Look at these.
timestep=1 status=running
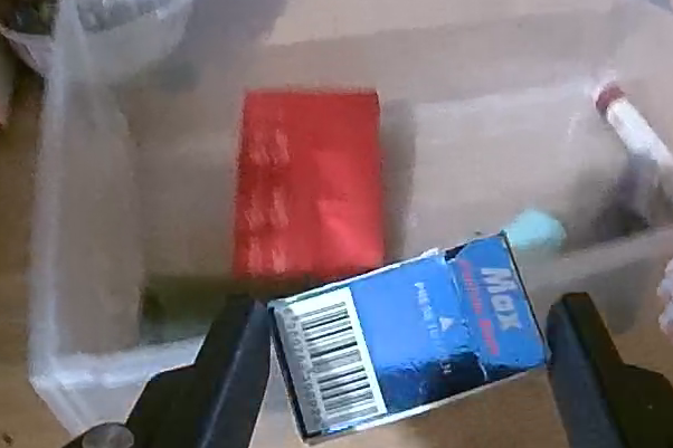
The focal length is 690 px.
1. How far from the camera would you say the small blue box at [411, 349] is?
It's roughly 11.7cm from the lens.
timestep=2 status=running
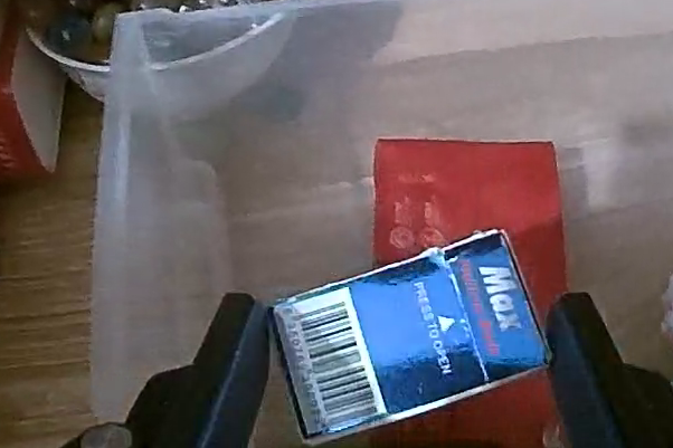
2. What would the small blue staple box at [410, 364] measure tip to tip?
I'd guess 4.6cm.
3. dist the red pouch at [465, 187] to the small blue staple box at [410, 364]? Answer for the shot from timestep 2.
8.7cm or so.
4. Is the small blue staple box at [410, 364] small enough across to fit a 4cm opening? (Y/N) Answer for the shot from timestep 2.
Y.
